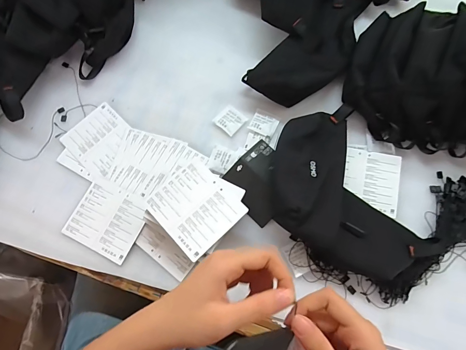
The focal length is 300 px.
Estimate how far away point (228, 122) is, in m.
0.463
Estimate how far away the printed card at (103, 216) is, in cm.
42.7
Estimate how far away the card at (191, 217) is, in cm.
37.7
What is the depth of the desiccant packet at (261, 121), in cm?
46.2
